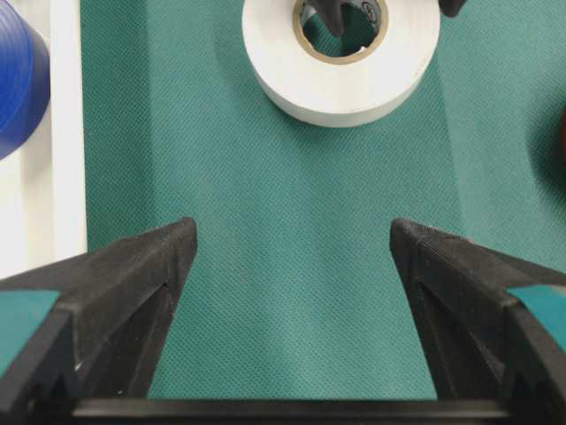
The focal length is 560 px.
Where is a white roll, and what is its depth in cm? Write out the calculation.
Position in the image: (323, 90)
Endpoints: (252, 63), (428, 63)
Apparent span = 428 − 252 = 176 px
Real span ≈ 6.6 cm
Distance from the camera = focal length × real span ÷ apparent span = 560 × 6.6 ÷ 176 = 21.0 cm
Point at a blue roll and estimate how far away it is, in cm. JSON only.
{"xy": [24, 55], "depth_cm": 22.0}
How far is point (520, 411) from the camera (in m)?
0.089
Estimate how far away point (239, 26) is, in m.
0.237
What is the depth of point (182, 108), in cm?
23.3
